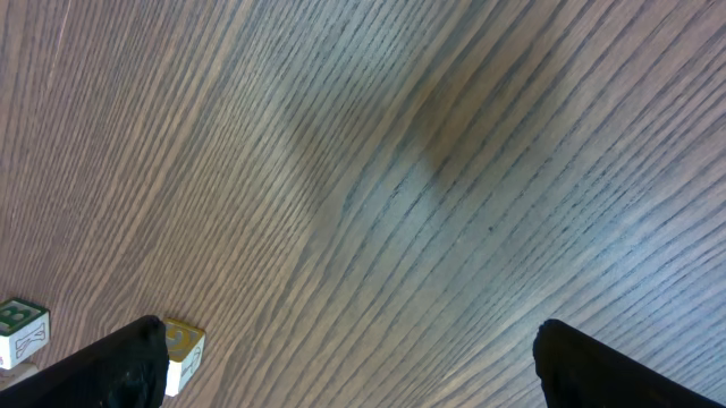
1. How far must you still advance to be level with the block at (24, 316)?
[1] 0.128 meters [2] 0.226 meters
1
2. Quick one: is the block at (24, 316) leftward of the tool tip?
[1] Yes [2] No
1
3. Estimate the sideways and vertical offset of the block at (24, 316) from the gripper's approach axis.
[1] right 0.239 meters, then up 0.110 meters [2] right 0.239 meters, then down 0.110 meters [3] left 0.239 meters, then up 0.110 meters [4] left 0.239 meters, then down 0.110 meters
4
